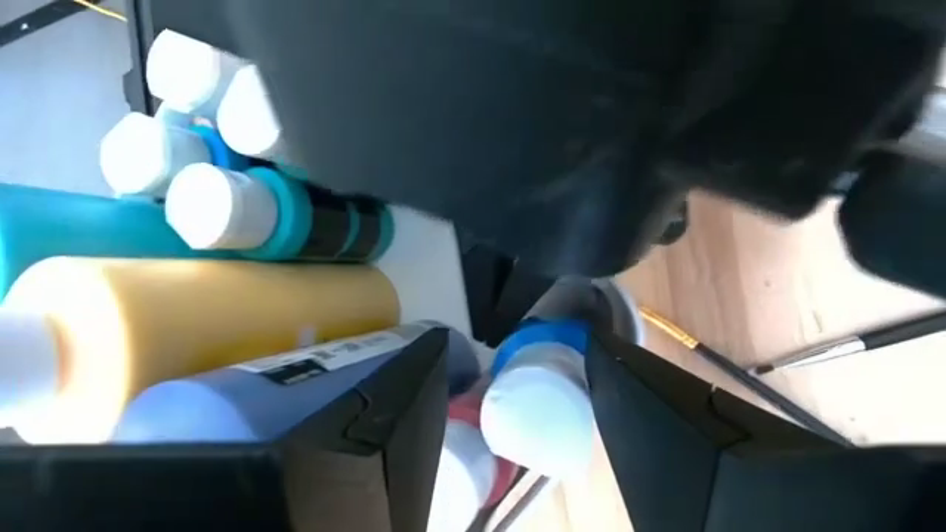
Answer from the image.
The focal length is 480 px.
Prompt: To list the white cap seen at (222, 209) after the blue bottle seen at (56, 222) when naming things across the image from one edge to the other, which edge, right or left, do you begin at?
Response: left

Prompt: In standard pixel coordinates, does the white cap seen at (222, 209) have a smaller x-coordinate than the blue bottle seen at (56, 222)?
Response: no

